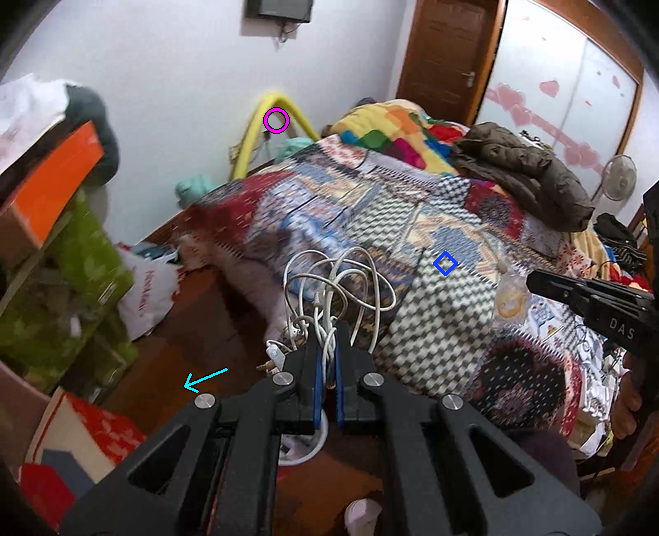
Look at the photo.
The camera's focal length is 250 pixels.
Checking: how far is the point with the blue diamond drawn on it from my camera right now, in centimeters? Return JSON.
{"answer_cm": 45.0}

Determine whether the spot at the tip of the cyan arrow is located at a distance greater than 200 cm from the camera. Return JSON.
{"answer": false}

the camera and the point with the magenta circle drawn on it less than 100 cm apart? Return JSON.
{"answer": false}

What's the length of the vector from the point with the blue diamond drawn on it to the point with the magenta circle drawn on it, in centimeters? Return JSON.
{"answer_cm": 131.0}

